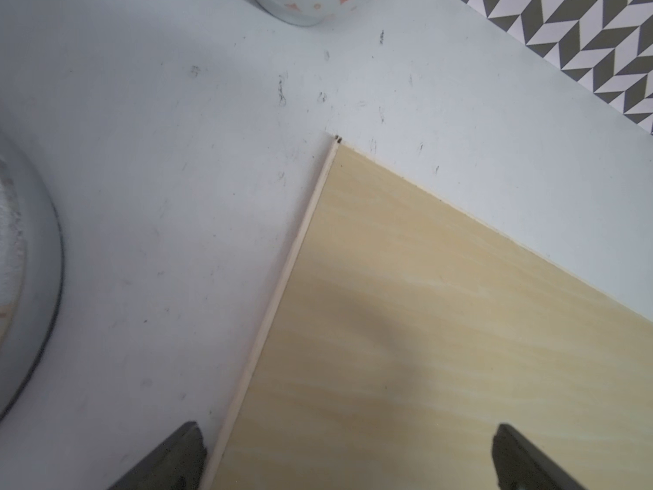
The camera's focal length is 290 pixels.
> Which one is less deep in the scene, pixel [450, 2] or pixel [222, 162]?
pixel [222, 162]
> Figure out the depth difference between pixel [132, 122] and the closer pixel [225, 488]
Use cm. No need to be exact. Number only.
3
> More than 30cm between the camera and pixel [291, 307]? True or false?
False.
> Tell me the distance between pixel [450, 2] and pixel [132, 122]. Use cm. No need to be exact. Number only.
31
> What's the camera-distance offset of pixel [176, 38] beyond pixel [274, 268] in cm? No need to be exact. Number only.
2
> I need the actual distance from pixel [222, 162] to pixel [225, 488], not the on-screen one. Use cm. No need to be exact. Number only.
12
